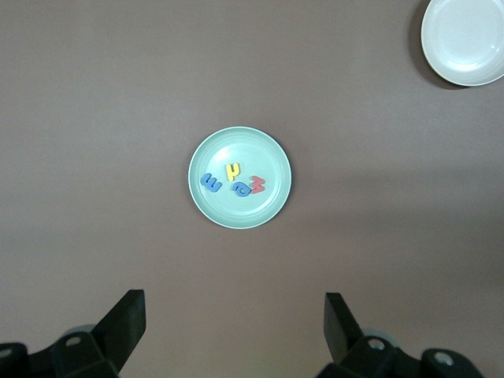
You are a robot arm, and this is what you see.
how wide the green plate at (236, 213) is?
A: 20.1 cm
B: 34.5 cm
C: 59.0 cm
A
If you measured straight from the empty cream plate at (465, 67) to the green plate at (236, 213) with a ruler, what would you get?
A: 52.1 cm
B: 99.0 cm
A
